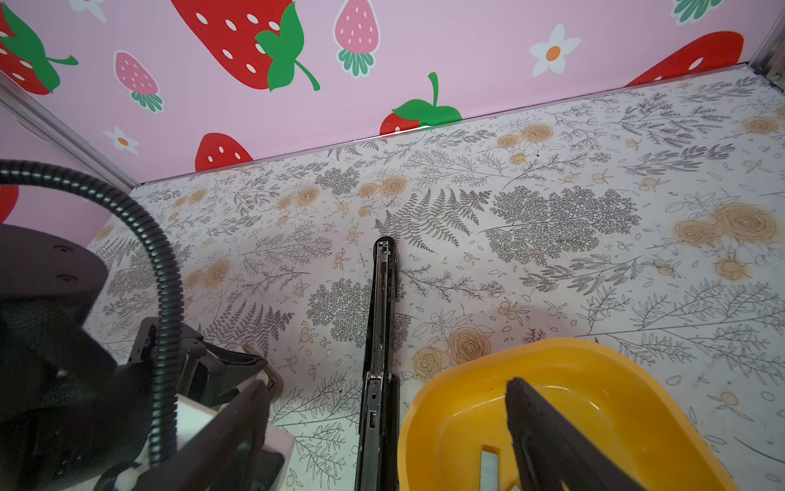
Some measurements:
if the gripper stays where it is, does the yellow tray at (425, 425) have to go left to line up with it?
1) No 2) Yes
2
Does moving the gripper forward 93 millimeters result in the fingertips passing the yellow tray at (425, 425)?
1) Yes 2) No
1
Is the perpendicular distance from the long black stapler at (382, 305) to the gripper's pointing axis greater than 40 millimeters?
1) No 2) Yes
2
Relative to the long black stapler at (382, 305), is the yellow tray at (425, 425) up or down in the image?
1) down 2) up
1
